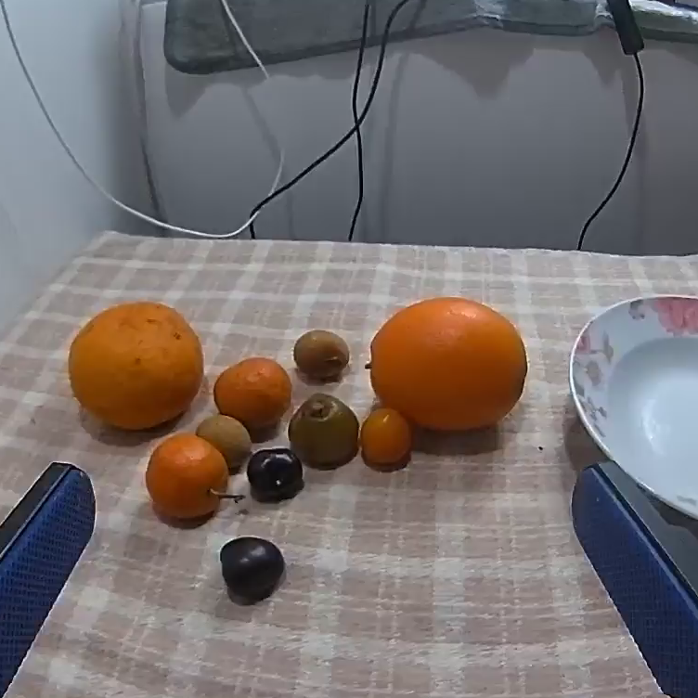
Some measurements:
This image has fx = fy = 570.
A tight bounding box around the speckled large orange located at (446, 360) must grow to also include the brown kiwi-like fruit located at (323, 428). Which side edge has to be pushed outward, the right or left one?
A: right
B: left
B
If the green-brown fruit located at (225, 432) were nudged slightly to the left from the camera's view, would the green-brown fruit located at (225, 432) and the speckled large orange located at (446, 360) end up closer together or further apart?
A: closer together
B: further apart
B
